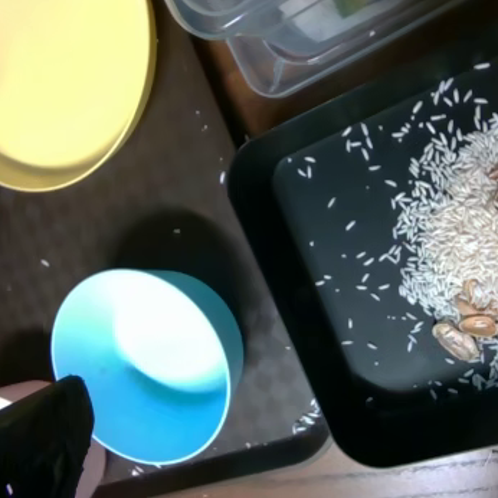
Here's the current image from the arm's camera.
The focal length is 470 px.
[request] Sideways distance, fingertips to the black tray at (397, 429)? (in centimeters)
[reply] Approximately 4.8 centimeters to the right.
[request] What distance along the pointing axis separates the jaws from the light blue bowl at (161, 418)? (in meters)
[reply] 0.159 meters more.
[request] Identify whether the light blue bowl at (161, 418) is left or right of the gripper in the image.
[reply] Hmm, left.
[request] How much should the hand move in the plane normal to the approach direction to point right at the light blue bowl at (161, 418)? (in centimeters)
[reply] It's 10.2 centimeters to the left and 15.7 centimeters down in the gripper's frame.
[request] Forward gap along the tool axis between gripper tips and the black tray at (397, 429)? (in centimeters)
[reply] 13.3 centimeters forward.
